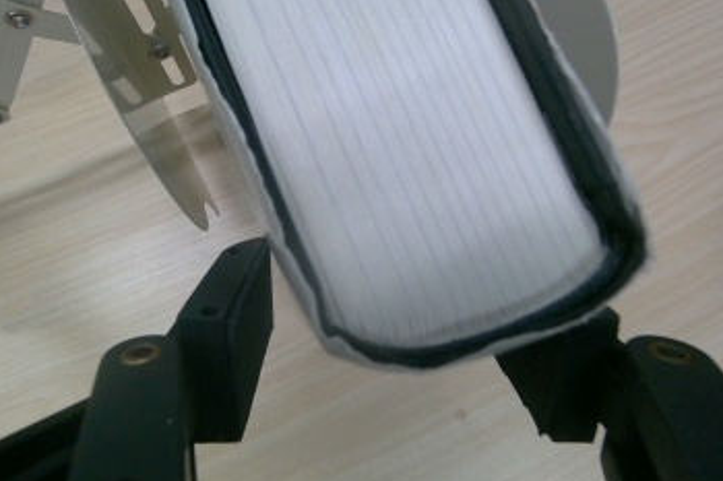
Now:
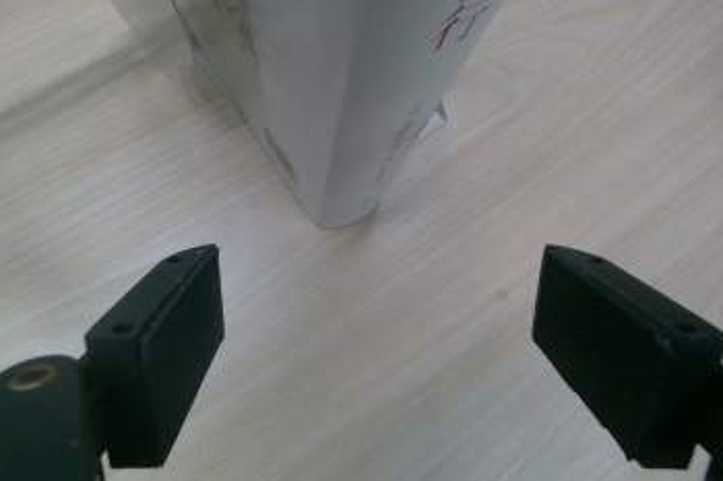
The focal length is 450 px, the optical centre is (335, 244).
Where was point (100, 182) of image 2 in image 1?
[128, 255]
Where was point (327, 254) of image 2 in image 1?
[311, 352]
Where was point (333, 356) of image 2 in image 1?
[300, 443]
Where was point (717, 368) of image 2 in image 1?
on the gripper
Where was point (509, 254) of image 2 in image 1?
[475, 378]
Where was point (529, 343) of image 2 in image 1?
[476, 463]
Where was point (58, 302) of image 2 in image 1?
[78, 356]
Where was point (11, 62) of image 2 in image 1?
[71, 134]
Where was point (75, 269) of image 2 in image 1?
[96, 329]
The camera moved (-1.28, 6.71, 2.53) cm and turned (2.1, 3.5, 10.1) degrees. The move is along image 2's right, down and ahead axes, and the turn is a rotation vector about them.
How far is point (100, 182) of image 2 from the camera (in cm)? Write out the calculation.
In image 1: (128, 255)
Lens distortion: small
Without the rotation = (128, 255) rotated by (-2.1, -3.5, -10.1) degrees = (100, 312)
Disparity in y = 312 - 182 = 130 px
Pixels from centre = 312 - 244 = 68 px
Depth = (focal length * move down - pixels from centre * move ahead) / disparity = (450 * 6.71 - 68 * 2.53) / 130 = (3019.5 - 172.04) / 130 = 2847.46 / 130 = 21.9 cm
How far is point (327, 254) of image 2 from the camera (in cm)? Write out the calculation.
In image 1: (311, 352)
Lens distortion: small
Without the rotation = (311, 352) rotated by (-2.1, -3.5, -10.1) degrees = (304, 375)
Disparity in y = 375 - 254 = 121 px
Pixels from centre = 375 - 244 = 131 px
Depth = (focal length * move down - pixels from centre * move ahead) / disparity = (450 * 6.71 - 131 * 2.53) / 121 = (3019.5 - 331.43) / 121 = 2688.07 / 121 = 22.2 cm
